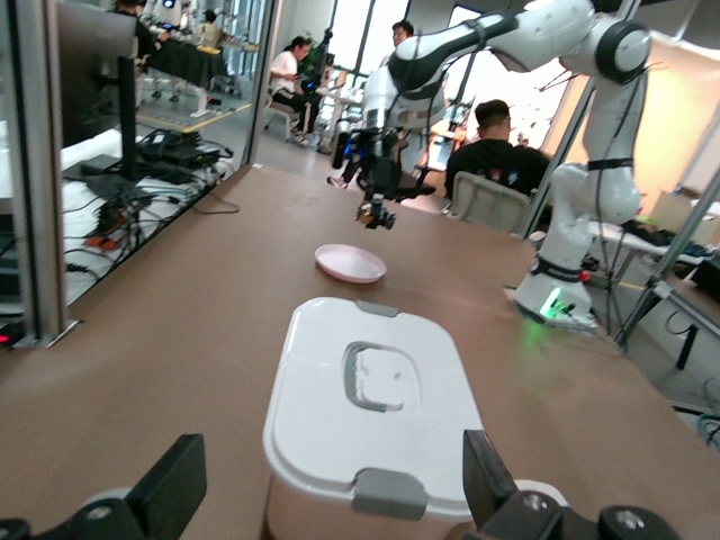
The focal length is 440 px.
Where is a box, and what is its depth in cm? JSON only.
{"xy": [371, 411], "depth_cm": 45.7}
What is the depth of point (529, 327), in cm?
109.7
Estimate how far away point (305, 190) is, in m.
1.629
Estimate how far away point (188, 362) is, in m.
0.668
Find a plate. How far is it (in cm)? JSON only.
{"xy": [349, 263], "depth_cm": 112.0}
